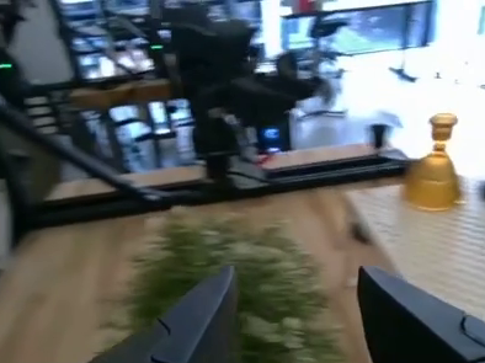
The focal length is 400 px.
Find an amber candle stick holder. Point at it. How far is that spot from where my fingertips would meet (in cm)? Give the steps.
Where the fingertips would meet: pixel (309, 290), depth ≈ 10.9 cm
Amber candle stick holder: pixel (432, 186), depth ≈ 42.2 cm
Ahead = object depth - fingertip depth = 42.2 - 10.9 = 31.3 cm
Right of the fingertips ≈ 16.0 cm
Down from the fingertips ≈ -5.6 cm
Total distance = √(ahead² + right² + down²) = √(31.3² + 16.0² + (-5.6)²) = 35.6 cm
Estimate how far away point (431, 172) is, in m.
0.421
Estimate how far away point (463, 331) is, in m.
0.070
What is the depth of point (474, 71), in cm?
417.0
